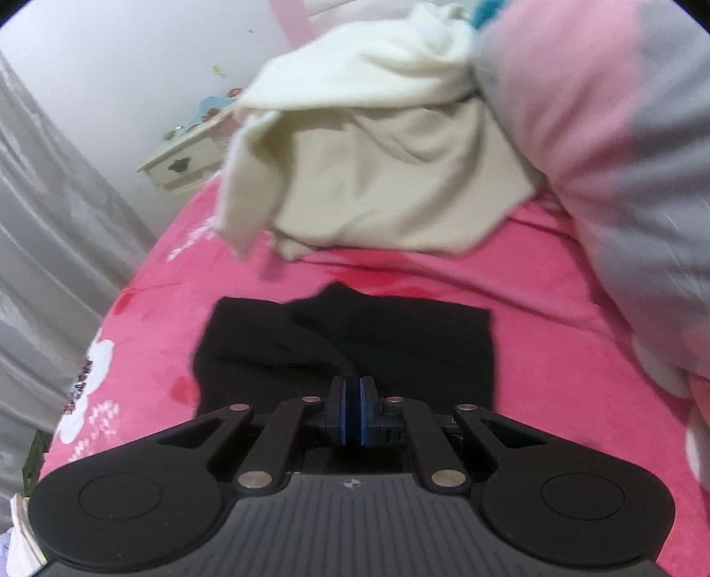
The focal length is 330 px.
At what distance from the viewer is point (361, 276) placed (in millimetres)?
297

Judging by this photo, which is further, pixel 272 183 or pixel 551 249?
pixel 272 183

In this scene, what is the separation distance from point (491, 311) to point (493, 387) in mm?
57

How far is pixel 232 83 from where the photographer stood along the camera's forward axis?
110.5cm

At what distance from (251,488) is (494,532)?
4.4 cm

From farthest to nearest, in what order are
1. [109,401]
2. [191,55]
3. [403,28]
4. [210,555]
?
[191,55], [109,401], [403,28], [210,555]

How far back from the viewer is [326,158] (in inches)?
13.68

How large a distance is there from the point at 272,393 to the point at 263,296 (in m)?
0.135

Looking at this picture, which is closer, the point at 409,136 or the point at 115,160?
the point at 409,136

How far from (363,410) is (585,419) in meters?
0.150

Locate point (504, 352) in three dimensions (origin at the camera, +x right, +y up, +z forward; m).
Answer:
(0.100, -0.031, 0.204)

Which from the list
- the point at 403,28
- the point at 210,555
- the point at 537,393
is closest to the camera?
the point at 210,555

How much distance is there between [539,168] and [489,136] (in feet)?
0.215

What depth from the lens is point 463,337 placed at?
217mm

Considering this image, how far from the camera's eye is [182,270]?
1.425 feet

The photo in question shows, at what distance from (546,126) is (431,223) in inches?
5.16

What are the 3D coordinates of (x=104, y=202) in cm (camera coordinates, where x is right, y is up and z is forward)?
(-103.0, 42.5, 103.3)

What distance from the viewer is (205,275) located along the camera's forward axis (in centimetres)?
40.4

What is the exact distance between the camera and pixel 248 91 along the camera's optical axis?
1.296 feet

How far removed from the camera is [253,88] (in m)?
0.387

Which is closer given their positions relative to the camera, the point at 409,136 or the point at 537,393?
the point at 537,393

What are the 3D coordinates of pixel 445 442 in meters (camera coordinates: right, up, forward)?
(0.022, -0.033, 0.072)

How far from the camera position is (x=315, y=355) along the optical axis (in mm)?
224
